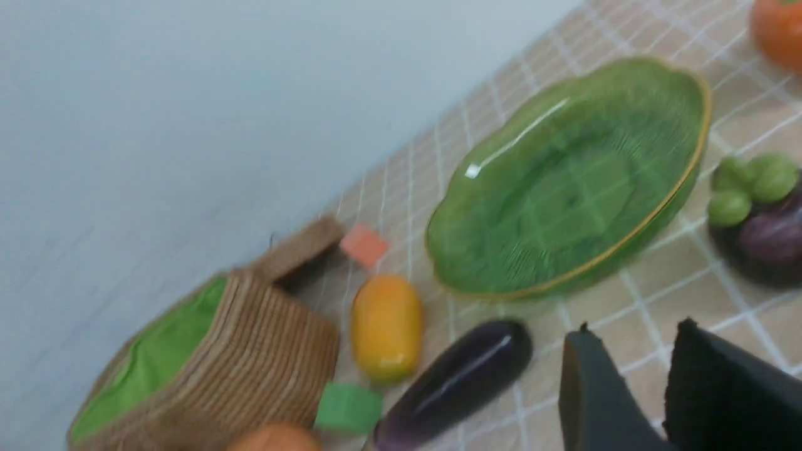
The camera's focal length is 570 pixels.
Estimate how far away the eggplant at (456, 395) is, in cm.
36.8
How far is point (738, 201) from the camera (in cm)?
28.9
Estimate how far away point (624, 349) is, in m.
0.34
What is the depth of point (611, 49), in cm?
55.7
